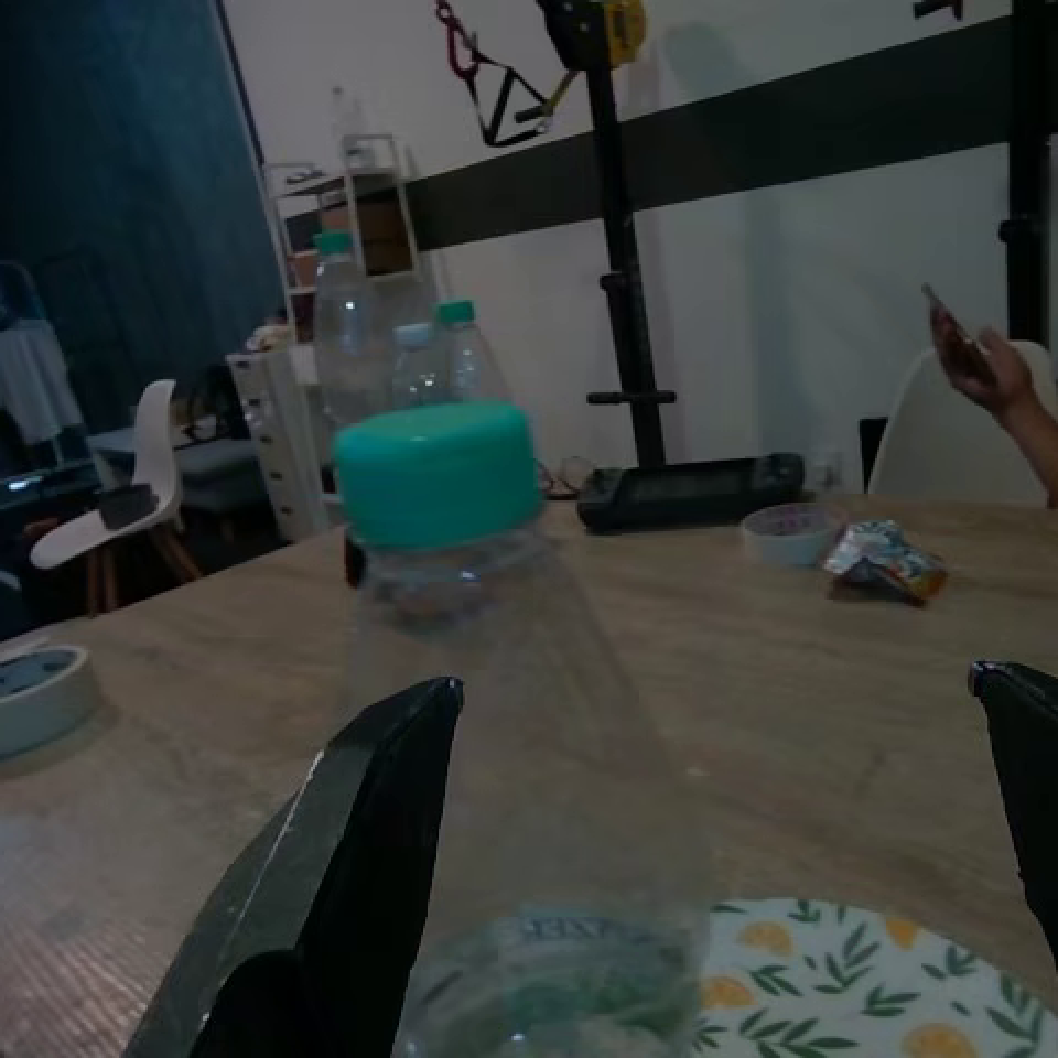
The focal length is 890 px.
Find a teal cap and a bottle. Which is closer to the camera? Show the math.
Teal cap: pixel (441, 474), depth: about 12.2 cm
Bottle: pixel (353, 358), depth: about 68.7 cm
Compare the depths: 12.2 < 68.7
Closer: teal cap
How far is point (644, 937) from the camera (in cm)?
14.8
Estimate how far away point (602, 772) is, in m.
0.141
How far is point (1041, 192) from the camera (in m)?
1.213
